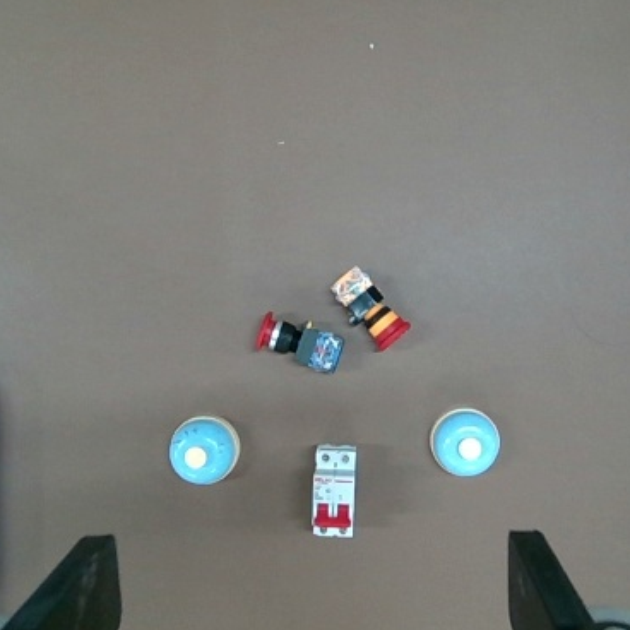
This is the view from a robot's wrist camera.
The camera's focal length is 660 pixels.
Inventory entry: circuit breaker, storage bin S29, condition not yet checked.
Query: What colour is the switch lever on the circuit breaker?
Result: Red
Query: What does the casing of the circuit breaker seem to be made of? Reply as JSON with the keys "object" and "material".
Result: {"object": "circuit breaker casing", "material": "plastic"}
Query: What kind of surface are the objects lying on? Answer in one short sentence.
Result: They are on a plain, flat grey-brown surface.
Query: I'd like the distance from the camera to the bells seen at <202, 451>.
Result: Approximately 23.2 in.
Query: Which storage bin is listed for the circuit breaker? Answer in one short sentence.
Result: The circuit breaker is listed under storage bin S29.
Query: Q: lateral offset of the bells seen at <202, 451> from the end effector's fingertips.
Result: For the bells seen at <202, 451>: 4.8 in left.
